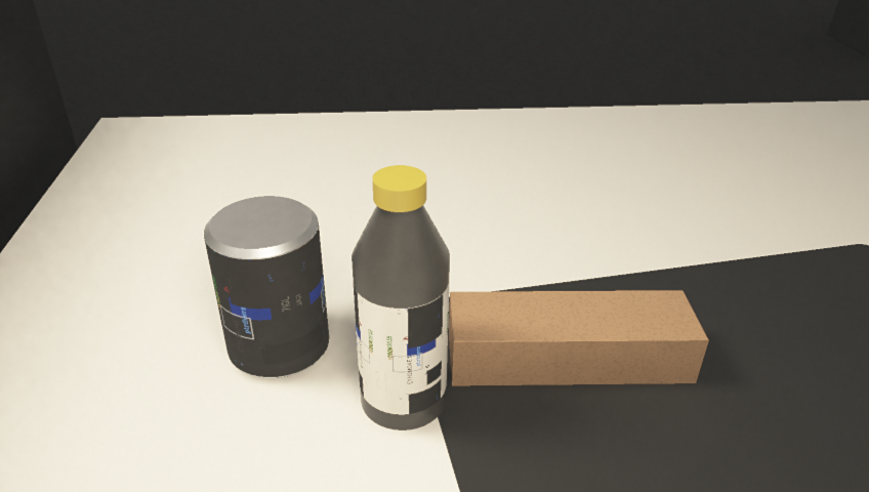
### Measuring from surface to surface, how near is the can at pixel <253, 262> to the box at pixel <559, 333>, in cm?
9 centimeters

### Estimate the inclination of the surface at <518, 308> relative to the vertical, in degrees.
90 deg

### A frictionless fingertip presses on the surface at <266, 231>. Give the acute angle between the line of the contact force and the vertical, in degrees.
0 deg

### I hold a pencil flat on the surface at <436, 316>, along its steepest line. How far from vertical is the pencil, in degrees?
0 deg

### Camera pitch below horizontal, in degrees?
34 deg

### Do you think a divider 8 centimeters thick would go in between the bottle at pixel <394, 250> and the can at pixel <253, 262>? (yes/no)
No

